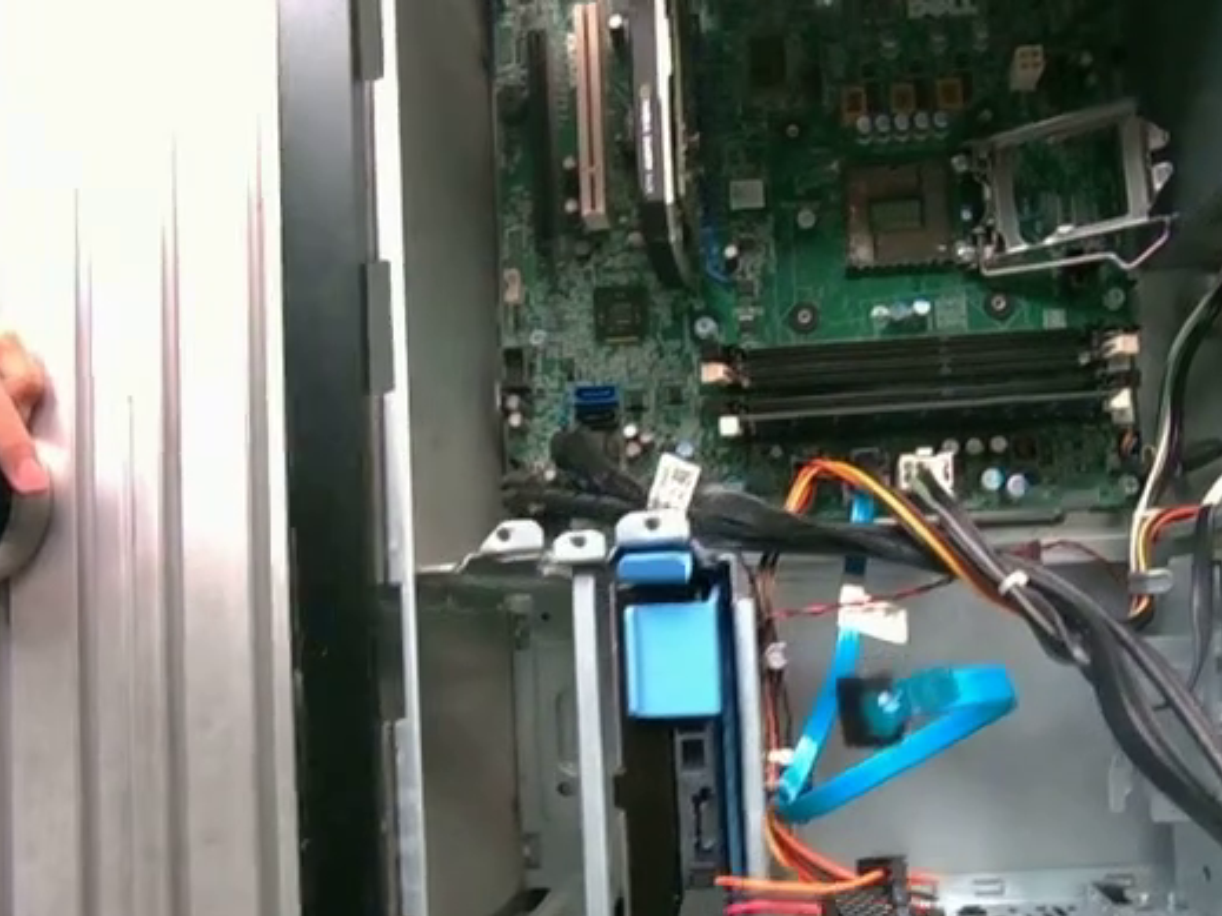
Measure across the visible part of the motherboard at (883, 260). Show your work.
Physical size ≈ 24.2 cm
Edge pixels: (502, 260), (1138, 260)
Size in pixels = 1138 − 502 = 636 px
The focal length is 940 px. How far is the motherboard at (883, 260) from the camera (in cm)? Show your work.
Distance = focal length × physical size ÷ size in pixels = 940 × 24.2 ÷ 636 = 35.8 cm
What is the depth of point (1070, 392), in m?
0.35
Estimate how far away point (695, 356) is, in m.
0.36
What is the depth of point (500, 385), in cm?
35.8
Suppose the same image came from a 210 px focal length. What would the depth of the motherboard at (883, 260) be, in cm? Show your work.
Distance = focal length × physical size ÷ size in pixels = 210 × 24.2 ÷ 636 = 8.0 cm
